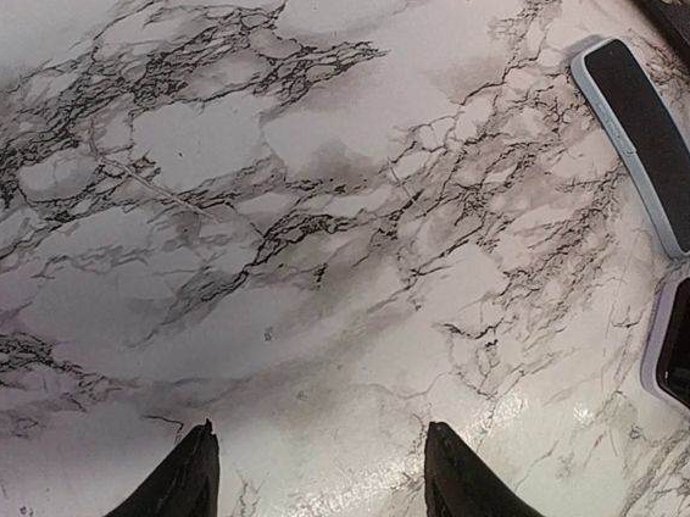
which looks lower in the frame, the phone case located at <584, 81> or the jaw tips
the jaw tips
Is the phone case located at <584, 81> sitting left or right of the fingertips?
right
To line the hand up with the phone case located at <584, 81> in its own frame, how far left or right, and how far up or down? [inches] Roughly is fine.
right: 6, then up: 3
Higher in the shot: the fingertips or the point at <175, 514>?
the fingertips
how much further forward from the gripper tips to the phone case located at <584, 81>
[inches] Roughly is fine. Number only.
6
